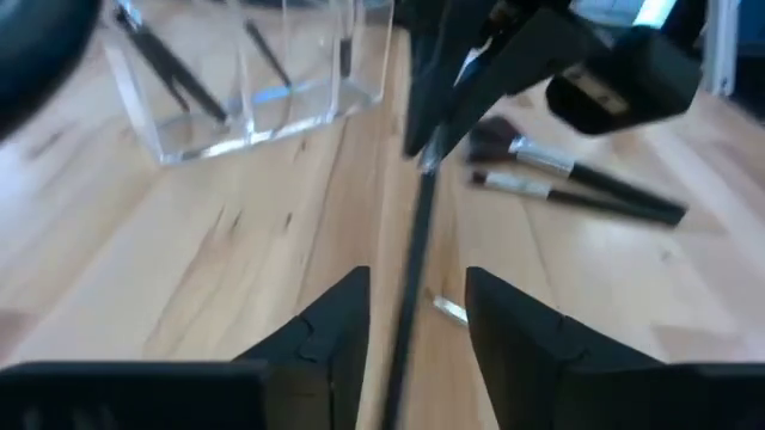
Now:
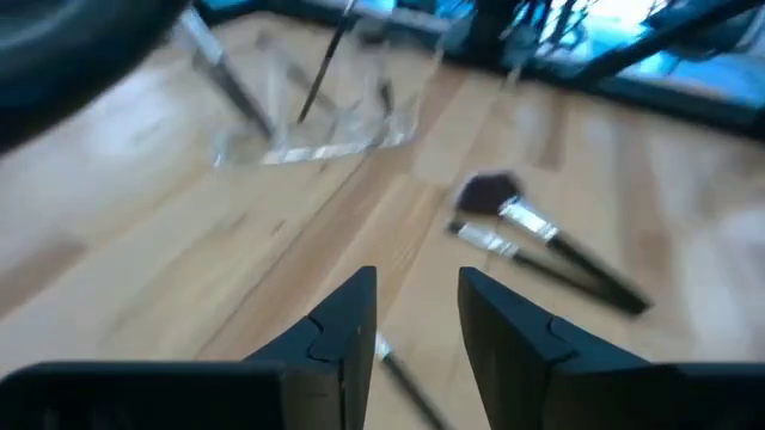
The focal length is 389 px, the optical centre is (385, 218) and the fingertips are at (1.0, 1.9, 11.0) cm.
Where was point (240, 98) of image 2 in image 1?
[184, 77]
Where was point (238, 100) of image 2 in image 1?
[174, 82]
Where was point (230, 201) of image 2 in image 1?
[210, 202]
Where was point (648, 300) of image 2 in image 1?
[682, 210]
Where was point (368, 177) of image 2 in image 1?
[360, 145]
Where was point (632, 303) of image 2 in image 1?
[672, 215]
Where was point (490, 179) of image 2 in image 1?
[489, 126]
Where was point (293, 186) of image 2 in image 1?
[278, 171]
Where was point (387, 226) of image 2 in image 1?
[410, 191]
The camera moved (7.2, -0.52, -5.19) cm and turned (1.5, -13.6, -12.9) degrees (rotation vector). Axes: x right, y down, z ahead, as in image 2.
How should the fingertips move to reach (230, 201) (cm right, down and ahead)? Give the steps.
Match in image 1: (210, 202)
Lens distortion: small
Without the rotation = (210, 202) rotated by (-1.5, 13.6, 12.9) degrees = (318, 187)
Shift in x = 318 − 230 = 88 px
Pixels from centre = 318 − 385 = -67 px
Depth = (focal length × move right − pixels from centre × move ahead) ÷ shift = (389 × 7.2 − (-67) × (-5.19)) ÷ 88 = (2800.8 − 347.73) ÷ 88 = 2453.07 ÷ 88 = 27.9 cm
Right of the camera = (x − centre x) × depth ÷ focal length = (230 − 385) × 27.9 ÷ 389 = -11.1 cm
Down from the camera = (y − centre y) × depth ÷ focal length = (201 − 218) × 27.9 ÷ 389 = -1.2 cm
From the fingertips = (right, down, depth) − fingertips = (-11.1, -1.2, 27.9) − (1.0, 1.9, 11.0) = (-12.1, -3.1, 16.9) cm
Would the fingertips close on that exact spot? no
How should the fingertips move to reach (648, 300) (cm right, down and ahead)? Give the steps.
Match in image 1: (682, 210)
Lens distortion: small
Without the rotation = (682, 210) rotated by (-1.5, 13.6, 12.9) degrees = (856, 316)
Shift in x = 856 − 648 = 208 px
Pixels from centre = 856 − 385 = 471 px
Depth = (focal length × move right − pixels from centre × move ahead) ÷ shift = (389 × 7.2 − 471 × (-5.19)) ÷ 208 = (2800.8 − (-2444.49)) ÷ 208 = 5245.29 ÷ 208 = 25.2 cm
Right of the camera ≈ 17.3 cm
Down from the camera ≈ 5.4 cm
From the fingertips = (right, down, depth) − fingertips = (17.3, 5.4, 25.2) − (1.0, 1.9, 11.0) = (16.3, 3.5, 14.2) cm
Would the fingertips close on that exact spot? no
